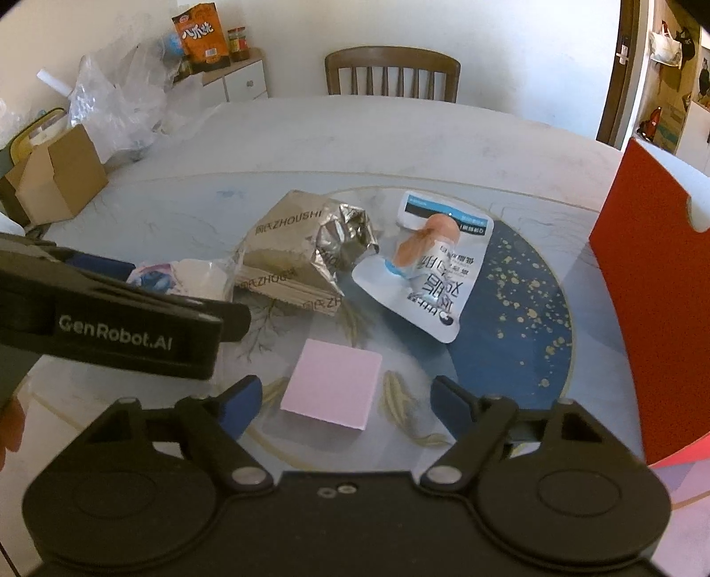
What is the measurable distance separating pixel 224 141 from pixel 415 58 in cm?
83.1

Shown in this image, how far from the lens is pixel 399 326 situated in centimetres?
19.0

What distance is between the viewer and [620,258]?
0.185 meters

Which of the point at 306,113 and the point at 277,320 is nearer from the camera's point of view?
the point at 277,320

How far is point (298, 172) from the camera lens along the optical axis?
317 mm

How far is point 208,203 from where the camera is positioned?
29.2 cm

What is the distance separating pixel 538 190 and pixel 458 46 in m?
0.924

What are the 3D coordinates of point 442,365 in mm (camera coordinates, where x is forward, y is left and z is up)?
(173, -51, -33)

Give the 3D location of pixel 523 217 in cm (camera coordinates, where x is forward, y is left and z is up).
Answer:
(25.8, -15.6, 7.7)

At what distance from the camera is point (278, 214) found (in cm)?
19.8

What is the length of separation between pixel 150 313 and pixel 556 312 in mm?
227

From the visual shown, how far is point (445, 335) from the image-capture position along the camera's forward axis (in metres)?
0.177

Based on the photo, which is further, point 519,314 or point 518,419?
point 519,314

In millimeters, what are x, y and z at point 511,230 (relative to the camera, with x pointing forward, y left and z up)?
(247, -136, 61)

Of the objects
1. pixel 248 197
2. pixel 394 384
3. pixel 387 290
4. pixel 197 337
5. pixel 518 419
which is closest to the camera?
pixel 518 419

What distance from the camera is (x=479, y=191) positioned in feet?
0.930

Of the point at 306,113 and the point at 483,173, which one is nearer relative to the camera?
the point at 483,173

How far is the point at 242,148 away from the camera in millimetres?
372

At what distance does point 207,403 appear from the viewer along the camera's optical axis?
0.091 meters

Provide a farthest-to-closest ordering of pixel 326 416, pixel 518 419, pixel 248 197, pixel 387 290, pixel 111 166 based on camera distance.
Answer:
pixel 111 166 → pixel 248 197 → pixel 387 290 → pixel 326 416 → pixel 518 419

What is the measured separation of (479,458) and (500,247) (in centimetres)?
20.9

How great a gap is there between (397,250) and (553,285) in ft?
0.388

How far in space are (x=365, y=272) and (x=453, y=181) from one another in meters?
0.169
